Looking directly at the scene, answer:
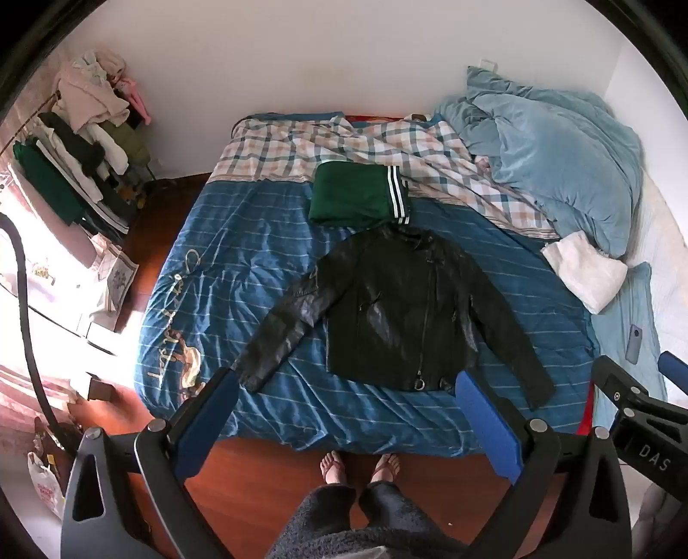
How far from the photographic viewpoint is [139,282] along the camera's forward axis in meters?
1.253

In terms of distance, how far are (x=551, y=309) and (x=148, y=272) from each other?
198.3cm

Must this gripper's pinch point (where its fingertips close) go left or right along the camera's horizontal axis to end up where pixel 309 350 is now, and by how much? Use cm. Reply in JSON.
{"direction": "left", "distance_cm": 10.2}

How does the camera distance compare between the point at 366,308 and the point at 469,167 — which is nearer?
the point at 366,308

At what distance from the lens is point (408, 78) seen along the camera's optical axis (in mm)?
920

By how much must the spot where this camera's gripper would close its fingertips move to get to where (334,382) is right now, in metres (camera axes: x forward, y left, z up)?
(0.493, 0.035, -0.196)

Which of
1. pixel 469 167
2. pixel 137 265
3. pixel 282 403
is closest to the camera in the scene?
pixel 282 403

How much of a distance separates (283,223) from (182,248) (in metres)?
0.377

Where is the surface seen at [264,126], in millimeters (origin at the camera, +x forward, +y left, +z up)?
(1066, 414, 799)

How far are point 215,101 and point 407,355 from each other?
1.550m

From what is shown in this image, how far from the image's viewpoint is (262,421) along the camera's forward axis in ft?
1.920

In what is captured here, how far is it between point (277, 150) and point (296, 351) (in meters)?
0.855

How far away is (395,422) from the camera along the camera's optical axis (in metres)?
0.578

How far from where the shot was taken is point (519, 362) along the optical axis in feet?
2.040

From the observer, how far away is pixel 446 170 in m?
0.884

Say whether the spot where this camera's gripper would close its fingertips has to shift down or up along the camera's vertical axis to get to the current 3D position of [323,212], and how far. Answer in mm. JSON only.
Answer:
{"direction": "up", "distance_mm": 272}

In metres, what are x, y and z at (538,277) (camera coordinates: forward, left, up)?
(0.726, -0.643, 0.039)

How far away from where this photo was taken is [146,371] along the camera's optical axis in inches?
24.48

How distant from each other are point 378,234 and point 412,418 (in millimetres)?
534

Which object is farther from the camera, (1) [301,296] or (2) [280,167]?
(2) [280,167]

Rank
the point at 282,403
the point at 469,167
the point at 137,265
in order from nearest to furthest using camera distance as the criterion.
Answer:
1. the point at 282,403
2. the point at 469,167
3. the point at 137,265

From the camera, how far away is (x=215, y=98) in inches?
40.31

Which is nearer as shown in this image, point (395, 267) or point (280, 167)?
point (395, 267)

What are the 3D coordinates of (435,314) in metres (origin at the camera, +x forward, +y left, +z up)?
(0.690, -0.236, -0.069)

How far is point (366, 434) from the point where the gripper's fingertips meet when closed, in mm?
538

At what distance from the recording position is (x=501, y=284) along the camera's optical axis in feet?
2.361

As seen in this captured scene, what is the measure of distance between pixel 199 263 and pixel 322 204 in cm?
44.3
